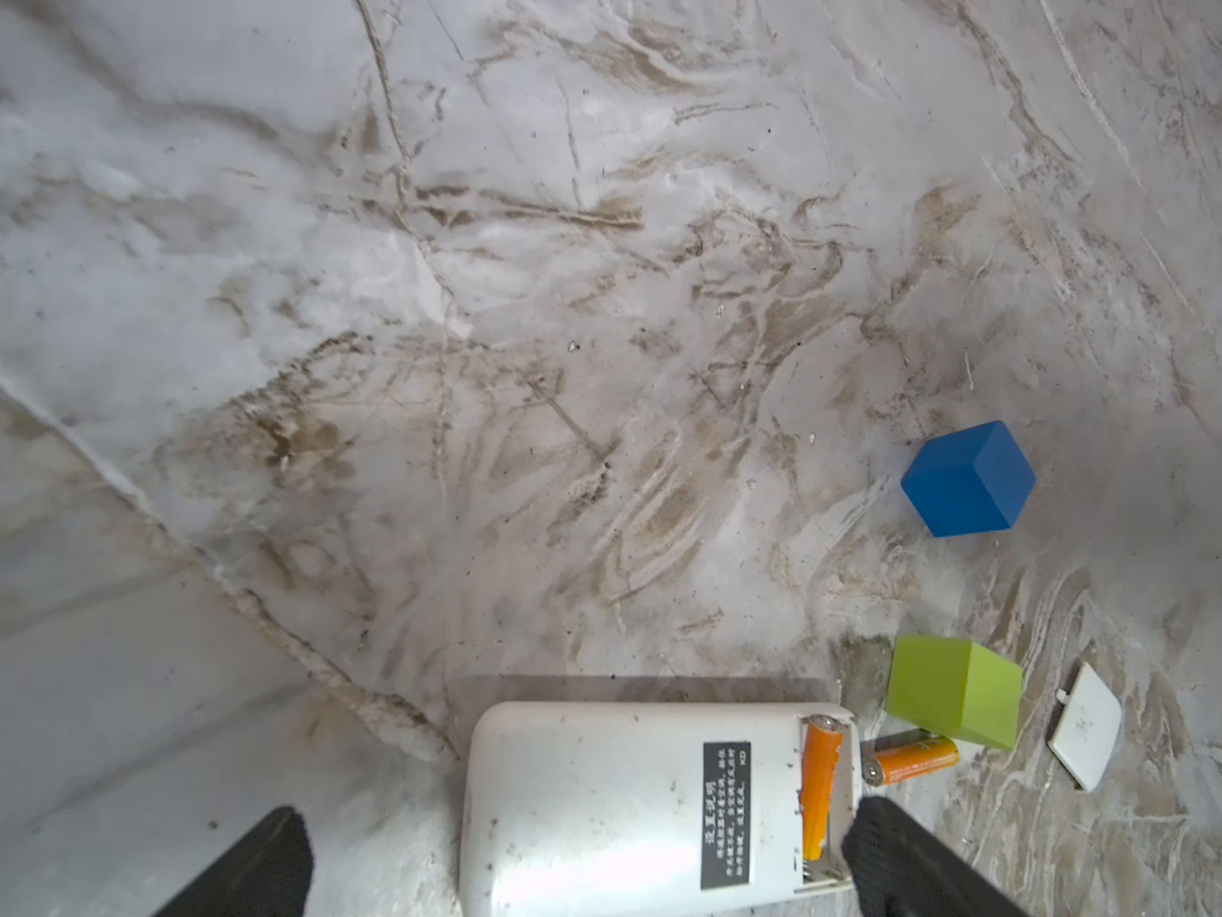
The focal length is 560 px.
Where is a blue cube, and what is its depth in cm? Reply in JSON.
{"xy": [971, 477], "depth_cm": 21.2}
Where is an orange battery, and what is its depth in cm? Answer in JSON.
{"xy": [822, 749], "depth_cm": 17.6}
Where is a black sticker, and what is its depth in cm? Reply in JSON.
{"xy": [728, 759], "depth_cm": 16.6}
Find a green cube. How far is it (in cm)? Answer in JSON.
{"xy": [954, 690], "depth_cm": 19.7}
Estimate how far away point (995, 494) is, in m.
0.213
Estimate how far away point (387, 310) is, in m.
0.160
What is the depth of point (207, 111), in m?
0.148
